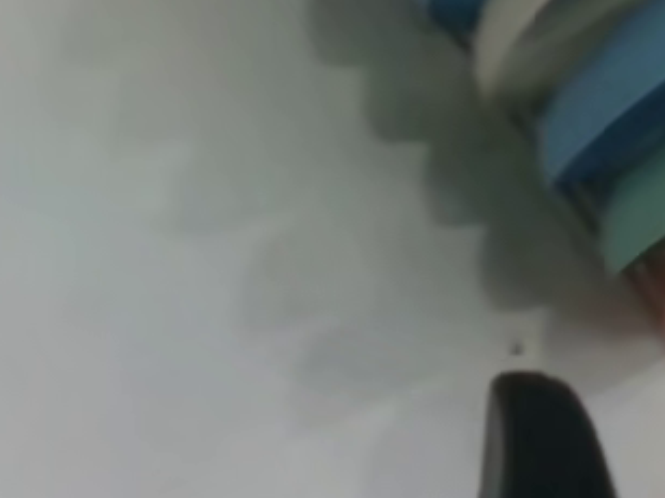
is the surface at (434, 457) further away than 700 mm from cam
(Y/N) N.
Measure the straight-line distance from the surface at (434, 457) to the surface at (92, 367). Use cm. 12 cm.
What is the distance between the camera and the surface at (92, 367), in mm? 434 mm.
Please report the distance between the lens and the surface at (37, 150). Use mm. 450 mm.
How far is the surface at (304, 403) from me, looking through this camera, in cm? 46 cm.
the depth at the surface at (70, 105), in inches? 18 in.
